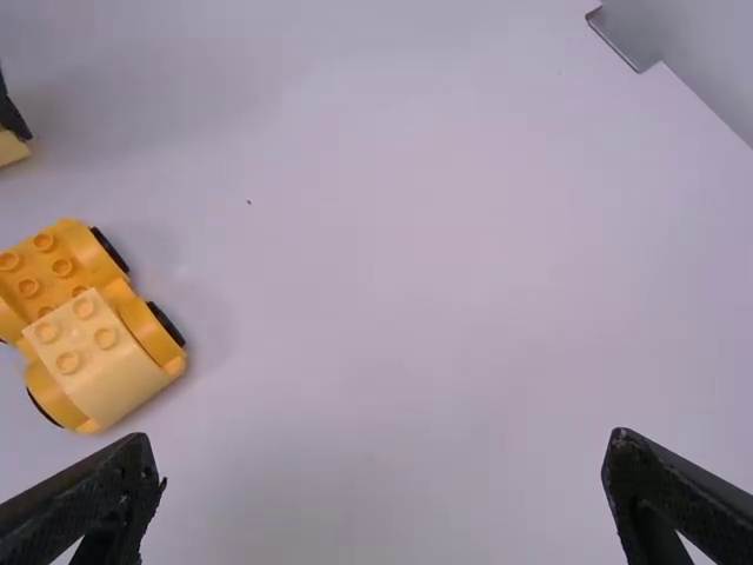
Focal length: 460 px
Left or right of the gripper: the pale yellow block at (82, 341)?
left

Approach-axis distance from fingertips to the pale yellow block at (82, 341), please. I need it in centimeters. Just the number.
8.8

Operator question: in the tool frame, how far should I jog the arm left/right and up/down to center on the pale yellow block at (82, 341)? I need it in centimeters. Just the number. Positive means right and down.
[-12.2, 2.9]

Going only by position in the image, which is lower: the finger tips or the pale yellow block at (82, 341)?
the finger tips

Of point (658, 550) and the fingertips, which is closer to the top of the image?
the fingertips

